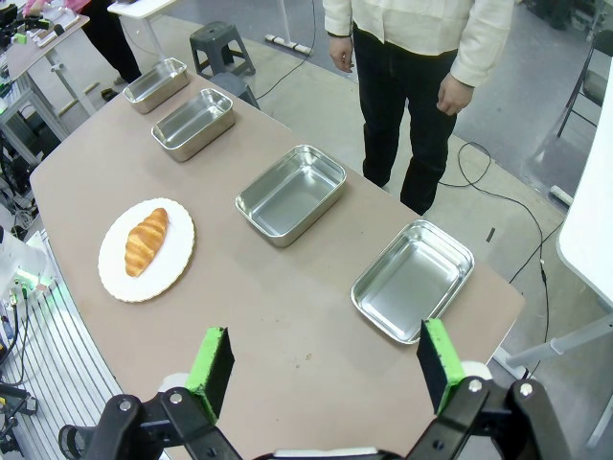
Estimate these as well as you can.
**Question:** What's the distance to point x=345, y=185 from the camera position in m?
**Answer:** ~0.64 meters

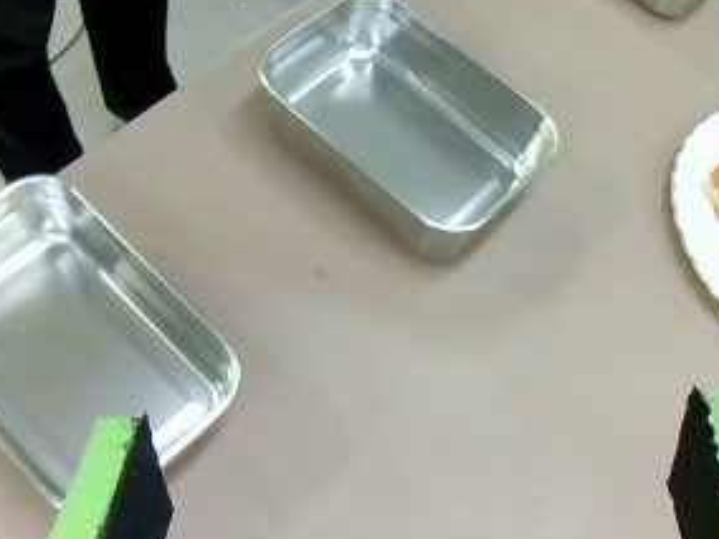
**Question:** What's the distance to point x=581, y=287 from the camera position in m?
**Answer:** ~0.60 meters

